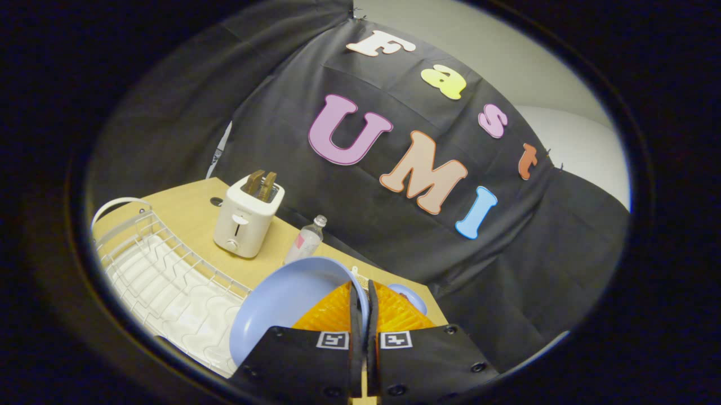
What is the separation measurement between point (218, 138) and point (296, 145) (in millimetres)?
411

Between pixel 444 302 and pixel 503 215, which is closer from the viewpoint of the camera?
pixel 503 215

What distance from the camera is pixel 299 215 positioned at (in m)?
0.793

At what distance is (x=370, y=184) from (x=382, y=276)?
43.7 centimetres

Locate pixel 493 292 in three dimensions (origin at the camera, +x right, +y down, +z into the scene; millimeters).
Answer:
(754, 554, 769)

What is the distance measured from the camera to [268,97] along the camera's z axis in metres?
0.603

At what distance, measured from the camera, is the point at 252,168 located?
70.2cm

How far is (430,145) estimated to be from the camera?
2.413ft

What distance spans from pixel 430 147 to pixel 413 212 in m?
0.347

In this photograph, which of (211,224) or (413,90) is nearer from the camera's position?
(211,224)

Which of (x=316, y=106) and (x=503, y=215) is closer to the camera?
(x=316, y=106)

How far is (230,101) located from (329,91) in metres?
0.458

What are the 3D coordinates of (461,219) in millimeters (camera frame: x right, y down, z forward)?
(482, 55, 829)

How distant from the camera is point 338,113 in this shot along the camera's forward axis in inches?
26.66

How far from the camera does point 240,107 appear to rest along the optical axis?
1.887 ft

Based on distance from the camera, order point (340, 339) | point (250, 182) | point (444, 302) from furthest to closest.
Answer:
point (444, 302), point (250, 182), point (340, 339)

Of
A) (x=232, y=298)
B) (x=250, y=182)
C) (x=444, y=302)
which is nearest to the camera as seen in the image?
(x=232, y=298)

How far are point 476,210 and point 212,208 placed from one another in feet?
3.736

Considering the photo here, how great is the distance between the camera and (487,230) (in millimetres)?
837

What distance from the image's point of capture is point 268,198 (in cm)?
43.7

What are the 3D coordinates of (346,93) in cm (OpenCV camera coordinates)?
(-7.9, -58.6, 65.3)

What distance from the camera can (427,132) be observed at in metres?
0.721
